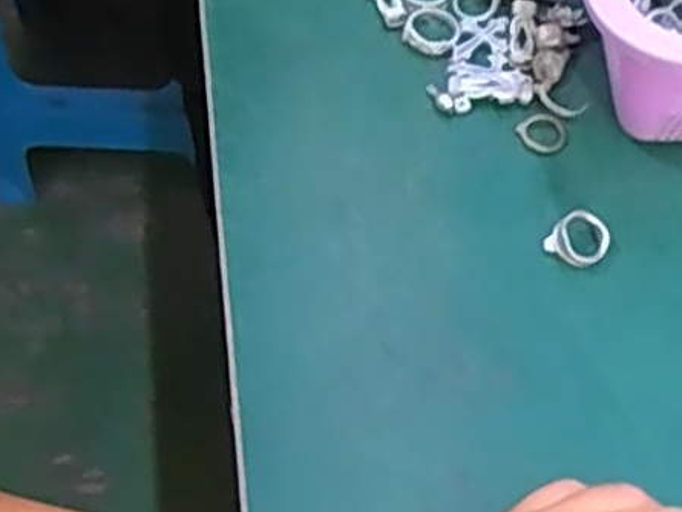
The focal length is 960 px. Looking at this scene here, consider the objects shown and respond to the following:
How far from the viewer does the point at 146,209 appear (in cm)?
123.8

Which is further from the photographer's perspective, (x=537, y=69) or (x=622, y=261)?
(x=537, y=69)

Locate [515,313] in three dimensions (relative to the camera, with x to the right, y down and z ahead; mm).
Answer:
(65, 22, 361)

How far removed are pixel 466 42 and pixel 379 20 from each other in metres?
0.04

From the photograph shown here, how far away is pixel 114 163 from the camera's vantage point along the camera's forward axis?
3.939ft

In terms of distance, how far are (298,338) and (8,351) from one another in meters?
0.91

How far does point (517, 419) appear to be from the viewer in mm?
339

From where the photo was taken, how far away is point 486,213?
0.39 meters

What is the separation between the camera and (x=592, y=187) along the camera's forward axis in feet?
1.30

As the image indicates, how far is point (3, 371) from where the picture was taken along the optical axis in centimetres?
115.6

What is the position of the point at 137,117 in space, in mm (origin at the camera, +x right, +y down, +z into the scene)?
(-244, -164, 1151)

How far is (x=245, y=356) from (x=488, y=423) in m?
0.09

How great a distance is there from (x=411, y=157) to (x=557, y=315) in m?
0.09

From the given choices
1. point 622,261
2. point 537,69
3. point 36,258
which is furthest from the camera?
point 36,258

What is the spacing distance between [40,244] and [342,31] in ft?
3.00

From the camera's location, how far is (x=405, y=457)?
0.34 meters

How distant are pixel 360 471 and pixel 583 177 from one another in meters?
0.15

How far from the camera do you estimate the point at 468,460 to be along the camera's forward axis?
1.095 feet

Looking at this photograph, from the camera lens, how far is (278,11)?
0.45m

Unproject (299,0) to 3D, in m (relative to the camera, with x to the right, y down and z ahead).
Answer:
(-0.020, -0.118, 0.454)

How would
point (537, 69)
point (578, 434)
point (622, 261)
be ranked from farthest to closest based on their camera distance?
point (537, 69)
point (622, 261)
point (578, 434)

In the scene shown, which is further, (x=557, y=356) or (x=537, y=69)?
(x=537, y=69)

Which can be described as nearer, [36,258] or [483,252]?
[483,252]
